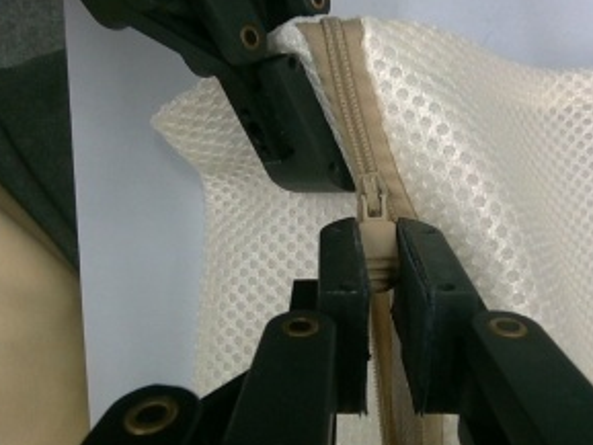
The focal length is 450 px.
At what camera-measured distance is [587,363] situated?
13.7cm

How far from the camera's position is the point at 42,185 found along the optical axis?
9.46 inches

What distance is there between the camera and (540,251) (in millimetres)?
119

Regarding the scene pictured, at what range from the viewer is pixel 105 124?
164mm

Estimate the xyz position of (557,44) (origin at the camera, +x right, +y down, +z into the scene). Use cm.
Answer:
(10.1, -6.9, 16.4)

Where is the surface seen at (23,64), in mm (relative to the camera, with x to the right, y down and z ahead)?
(-159, -92, 276)

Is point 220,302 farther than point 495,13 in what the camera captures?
No

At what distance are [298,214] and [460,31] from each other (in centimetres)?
10.2

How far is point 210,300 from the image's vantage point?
0.477 ft

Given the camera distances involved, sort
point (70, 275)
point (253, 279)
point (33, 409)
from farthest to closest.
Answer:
point (70, 275) > point (33, 409) > point (253, 279)

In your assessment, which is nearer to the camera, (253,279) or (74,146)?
(253,279)

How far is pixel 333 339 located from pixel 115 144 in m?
0.127

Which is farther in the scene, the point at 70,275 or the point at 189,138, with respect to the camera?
the point at 70,275

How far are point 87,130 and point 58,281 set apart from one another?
8.2 cm

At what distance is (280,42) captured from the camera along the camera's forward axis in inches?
3.76

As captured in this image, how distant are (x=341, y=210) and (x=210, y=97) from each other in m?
0.051

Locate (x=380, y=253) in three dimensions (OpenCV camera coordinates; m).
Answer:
(0.018, 0.007, 0.093)

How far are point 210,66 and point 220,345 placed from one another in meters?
0.077

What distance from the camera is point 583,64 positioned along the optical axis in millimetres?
162

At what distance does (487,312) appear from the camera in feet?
0.229

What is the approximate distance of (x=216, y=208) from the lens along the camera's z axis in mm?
153

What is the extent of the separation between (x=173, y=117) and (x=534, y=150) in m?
0.117

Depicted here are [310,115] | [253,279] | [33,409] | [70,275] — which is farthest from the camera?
[70,275]
